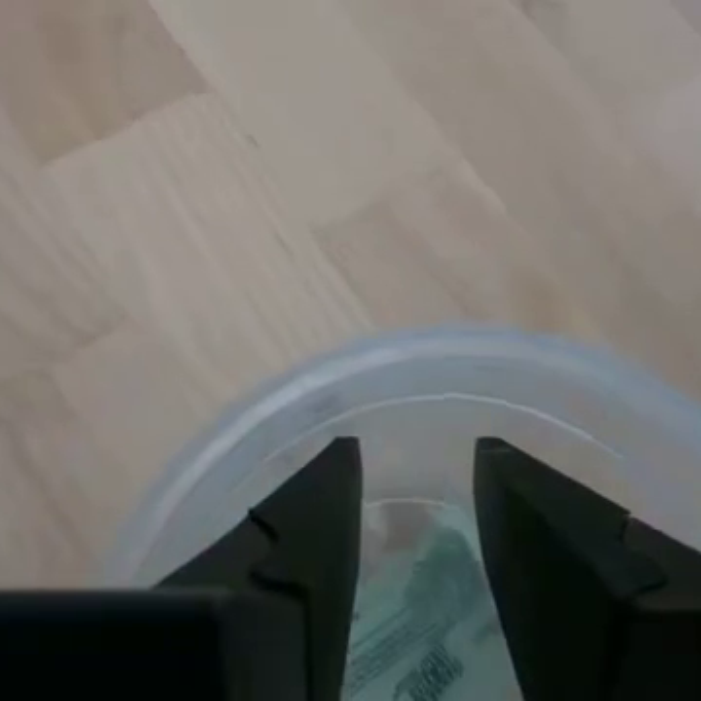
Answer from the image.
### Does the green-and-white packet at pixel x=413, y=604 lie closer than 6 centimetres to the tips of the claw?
Yes

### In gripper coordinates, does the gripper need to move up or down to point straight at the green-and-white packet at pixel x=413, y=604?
Down

